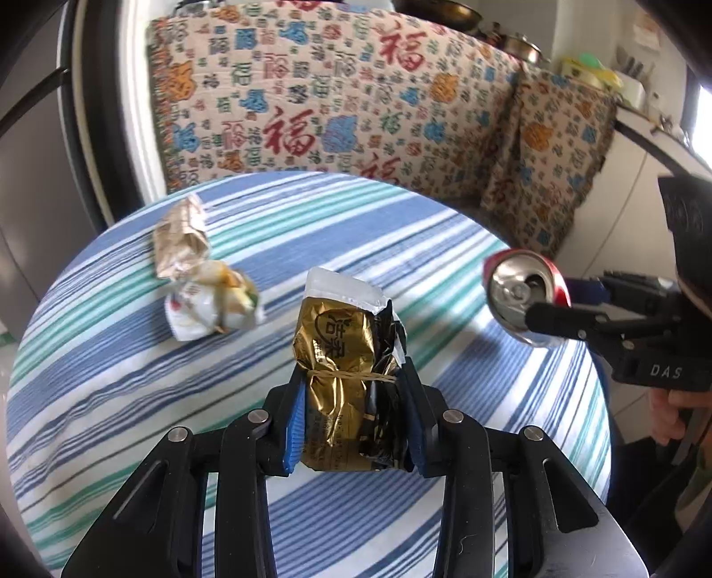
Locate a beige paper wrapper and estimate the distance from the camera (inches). (180, 241), 8.0 in
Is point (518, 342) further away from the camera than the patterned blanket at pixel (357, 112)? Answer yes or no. No
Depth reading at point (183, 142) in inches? The depth is 15.8 in.
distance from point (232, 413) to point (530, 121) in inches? Estimated: 33.6 in.
